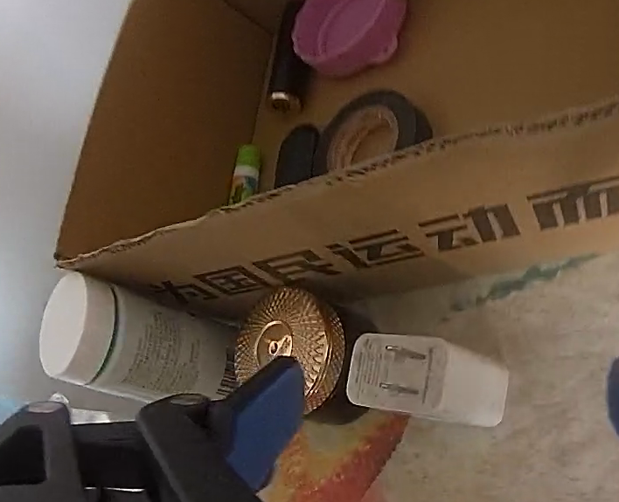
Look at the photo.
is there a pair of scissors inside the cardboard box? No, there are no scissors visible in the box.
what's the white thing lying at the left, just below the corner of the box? It's a white bottle with a white cap and printed text on its side.
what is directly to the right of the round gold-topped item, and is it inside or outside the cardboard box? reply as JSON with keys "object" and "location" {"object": "white plug adapter", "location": "outside the cardboard box"}
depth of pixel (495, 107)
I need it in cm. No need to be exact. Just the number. 28
